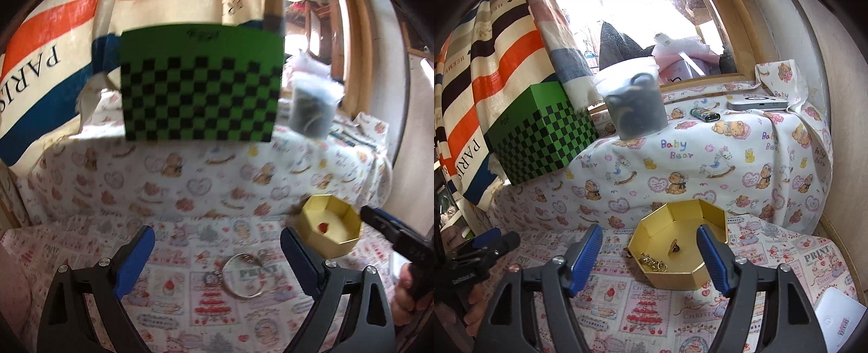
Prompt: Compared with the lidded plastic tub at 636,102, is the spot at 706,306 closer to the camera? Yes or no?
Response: Yes.

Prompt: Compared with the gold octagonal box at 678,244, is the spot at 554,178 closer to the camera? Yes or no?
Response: No.

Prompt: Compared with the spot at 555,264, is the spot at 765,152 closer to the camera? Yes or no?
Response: No.

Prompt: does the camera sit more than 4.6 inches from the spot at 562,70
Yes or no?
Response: Yes.

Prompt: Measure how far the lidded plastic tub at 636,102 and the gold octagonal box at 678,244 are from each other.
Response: 8 inches.

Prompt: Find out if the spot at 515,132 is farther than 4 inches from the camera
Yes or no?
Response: Yes.

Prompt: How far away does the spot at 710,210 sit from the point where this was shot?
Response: 8 inches.

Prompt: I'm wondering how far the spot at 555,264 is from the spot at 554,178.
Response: 9 inches.

